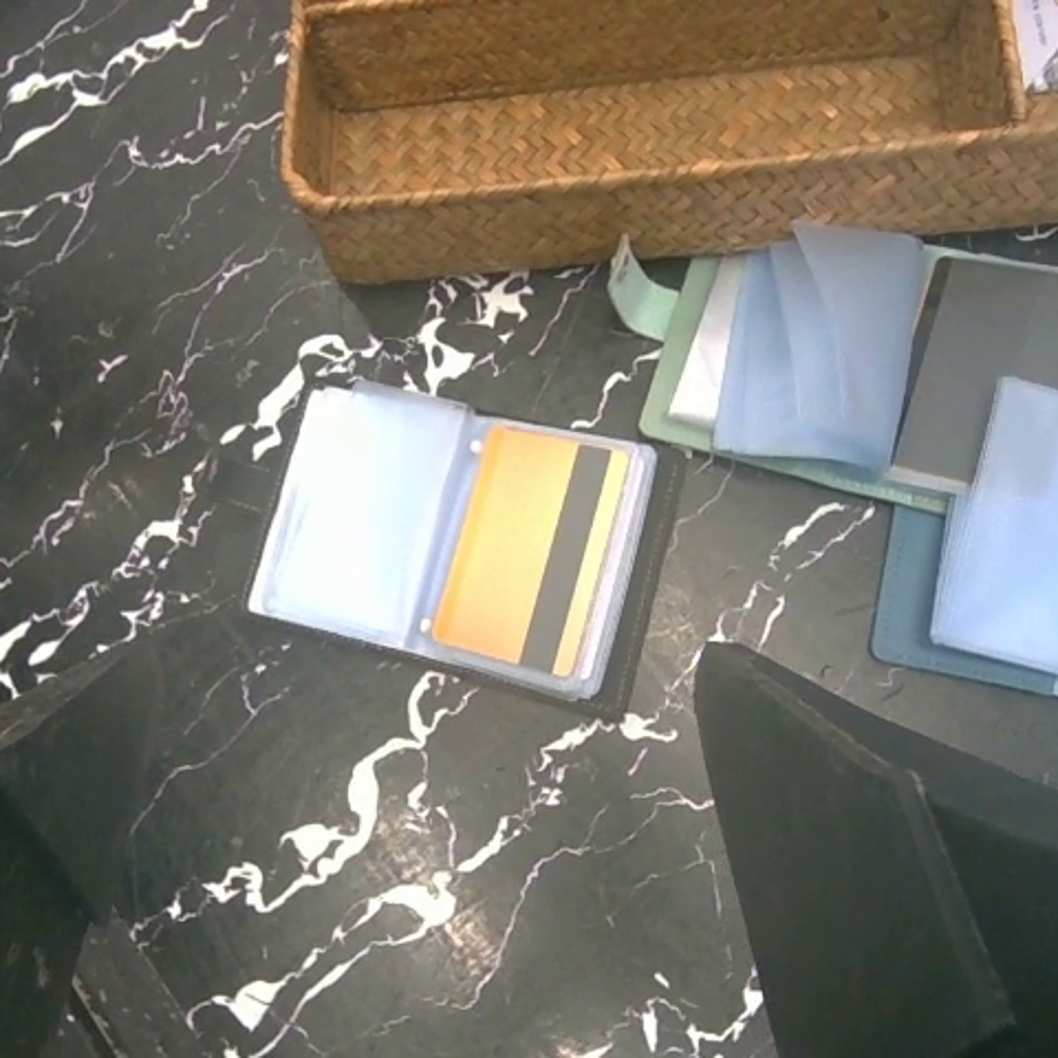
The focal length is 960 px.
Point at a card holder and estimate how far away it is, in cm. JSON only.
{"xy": [459, 516], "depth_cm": 36.8}
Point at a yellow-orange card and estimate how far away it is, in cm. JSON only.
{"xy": [549, 479], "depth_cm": 35.9}
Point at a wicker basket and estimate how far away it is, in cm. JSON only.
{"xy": [516, 131], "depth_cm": 40.5}
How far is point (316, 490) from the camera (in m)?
0.381
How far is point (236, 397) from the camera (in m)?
0.406
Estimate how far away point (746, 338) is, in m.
0.359
